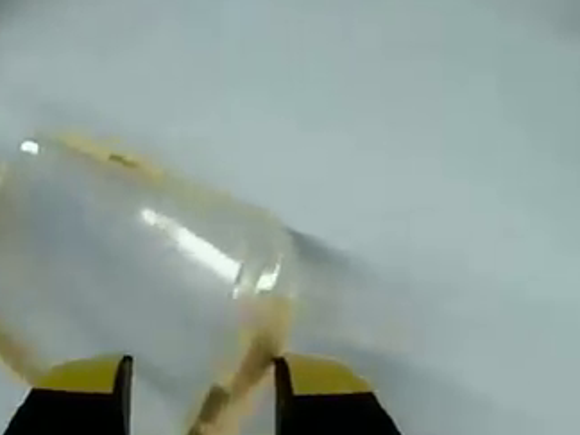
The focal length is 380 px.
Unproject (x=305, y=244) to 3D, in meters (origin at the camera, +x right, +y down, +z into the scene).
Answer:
(0.008, 0.014, 0.195)

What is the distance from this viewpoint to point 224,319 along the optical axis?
0.166 meters

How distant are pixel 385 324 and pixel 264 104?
0.142 meters

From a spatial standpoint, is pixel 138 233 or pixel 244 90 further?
pixel 244 90

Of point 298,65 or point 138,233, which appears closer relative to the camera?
point 138,233

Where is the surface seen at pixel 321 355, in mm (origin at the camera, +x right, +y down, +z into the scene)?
(18, 67, 178)

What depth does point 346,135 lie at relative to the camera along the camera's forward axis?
20.4cm

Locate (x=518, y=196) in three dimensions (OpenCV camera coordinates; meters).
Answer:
(0.120, -0.009, 0.171)

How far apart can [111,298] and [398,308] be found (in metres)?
0.138

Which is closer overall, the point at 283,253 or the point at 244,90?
the point at 283,253

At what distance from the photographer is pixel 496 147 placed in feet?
0.591

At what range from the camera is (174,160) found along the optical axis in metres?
0.229

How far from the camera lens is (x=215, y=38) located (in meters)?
0.249

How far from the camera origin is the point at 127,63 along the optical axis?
0.268 metres

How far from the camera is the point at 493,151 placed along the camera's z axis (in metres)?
0.180

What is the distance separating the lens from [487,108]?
0.611 feet

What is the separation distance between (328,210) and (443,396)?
0.366ft

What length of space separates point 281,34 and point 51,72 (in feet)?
0.789

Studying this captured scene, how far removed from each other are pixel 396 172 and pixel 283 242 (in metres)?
0.068

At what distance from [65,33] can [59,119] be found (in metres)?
0.124

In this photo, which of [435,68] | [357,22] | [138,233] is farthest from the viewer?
[357,22]

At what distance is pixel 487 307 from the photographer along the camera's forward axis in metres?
0.163

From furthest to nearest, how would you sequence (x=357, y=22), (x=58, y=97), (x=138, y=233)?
(x=58, y=97) → (x=357, y=22) → (x=138, y=233)
